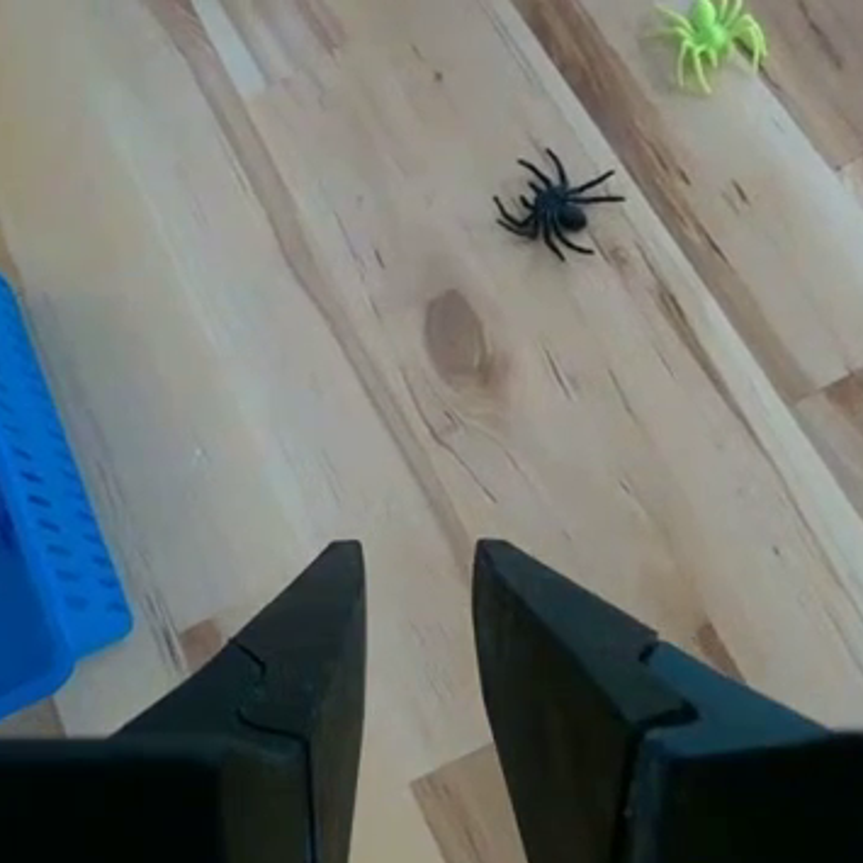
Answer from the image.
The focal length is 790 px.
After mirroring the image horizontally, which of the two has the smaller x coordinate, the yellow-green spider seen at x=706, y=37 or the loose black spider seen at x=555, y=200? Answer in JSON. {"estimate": "the yellow-green spider"}
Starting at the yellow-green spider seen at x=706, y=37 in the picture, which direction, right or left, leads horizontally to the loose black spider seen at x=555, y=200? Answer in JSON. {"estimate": "left"}
